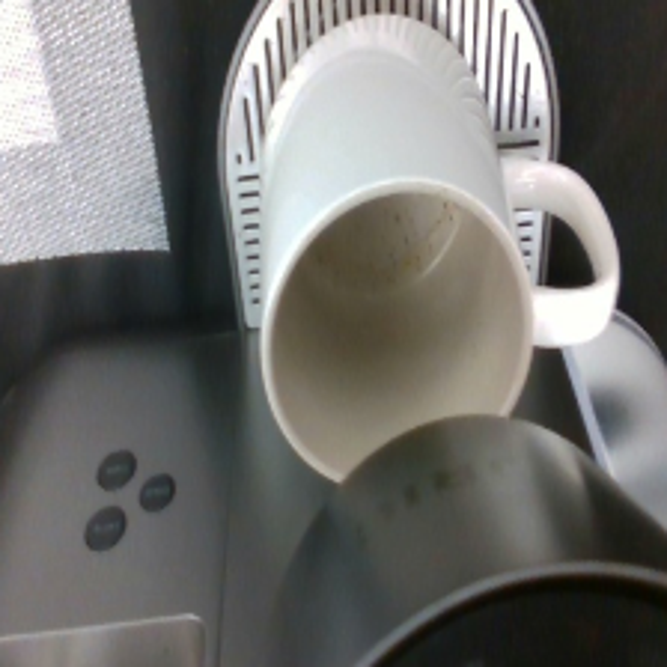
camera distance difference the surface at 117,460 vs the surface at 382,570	18.0 cm.
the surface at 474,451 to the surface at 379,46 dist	16.2 cm.
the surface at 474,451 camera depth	15.2 cm.
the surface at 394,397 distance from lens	30.4 cm.
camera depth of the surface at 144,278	36.8 cm.
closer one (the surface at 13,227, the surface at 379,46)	The surface at 379,46.
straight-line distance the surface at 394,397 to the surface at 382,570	16.7 cm.
